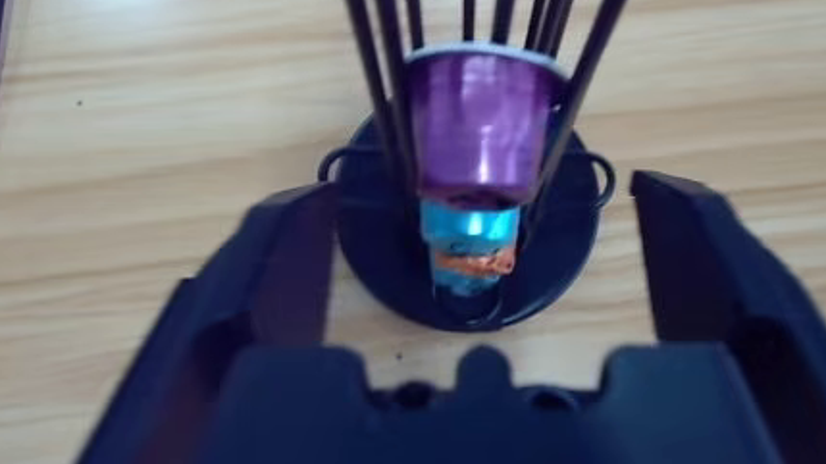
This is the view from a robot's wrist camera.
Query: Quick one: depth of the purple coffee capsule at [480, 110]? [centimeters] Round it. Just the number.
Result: 10
